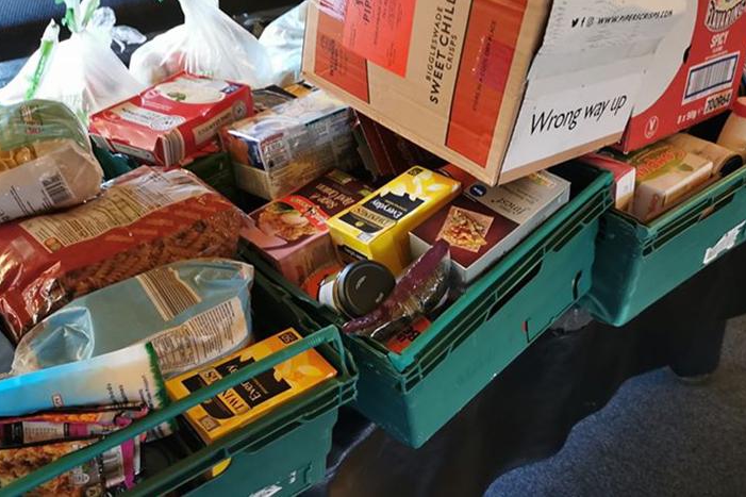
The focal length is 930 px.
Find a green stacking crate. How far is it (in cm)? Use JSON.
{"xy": [474, 322], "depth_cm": 110.4}
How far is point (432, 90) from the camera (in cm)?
120.1
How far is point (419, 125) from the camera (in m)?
1.24
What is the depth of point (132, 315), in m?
0.99
